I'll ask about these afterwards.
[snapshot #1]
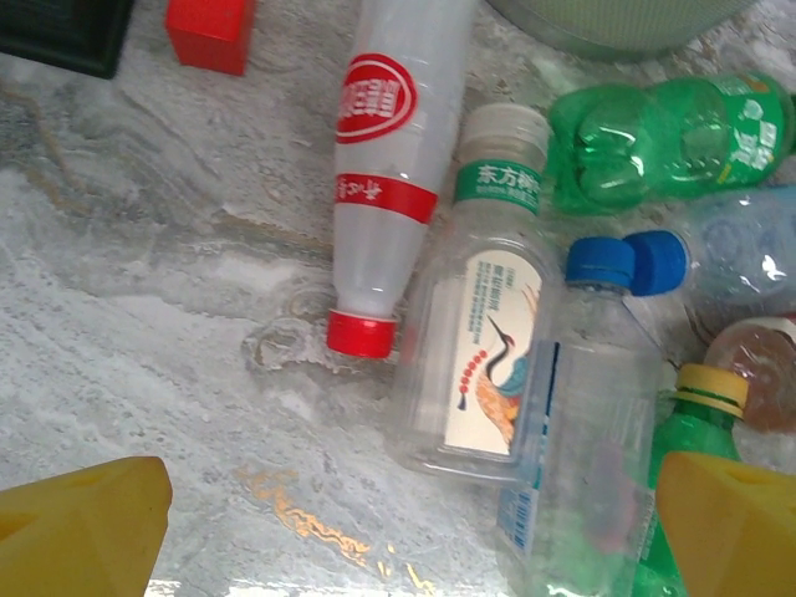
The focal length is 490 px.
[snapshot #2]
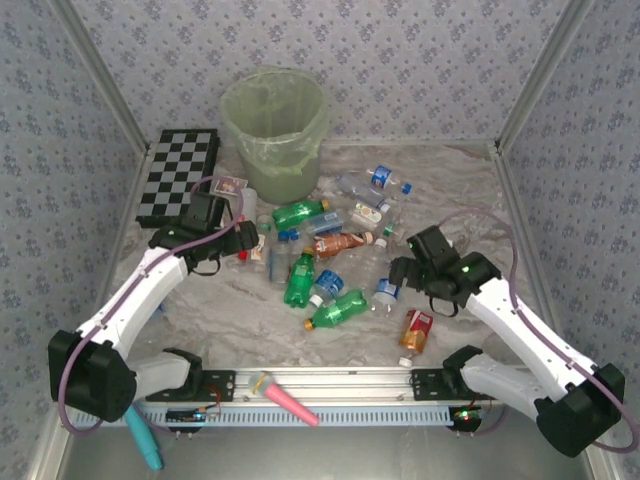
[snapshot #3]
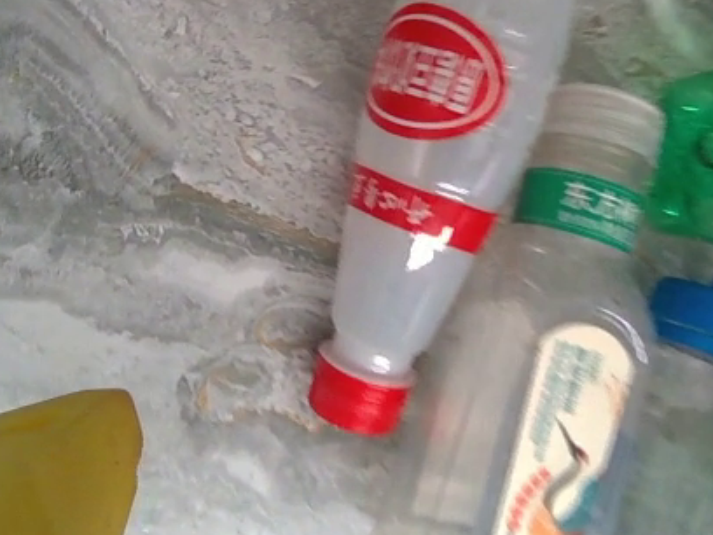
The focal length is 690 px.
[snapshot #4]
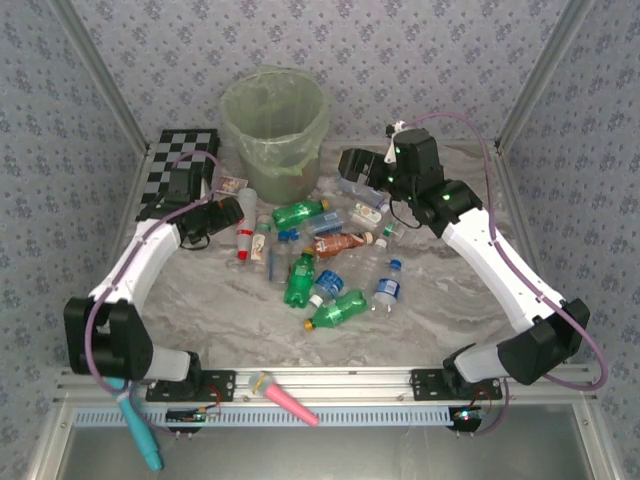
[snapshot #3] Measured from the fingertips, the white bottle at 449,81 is 10.8 cm away.
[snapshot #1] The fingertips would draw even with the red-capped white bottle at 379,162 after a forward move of 13.3 cm.
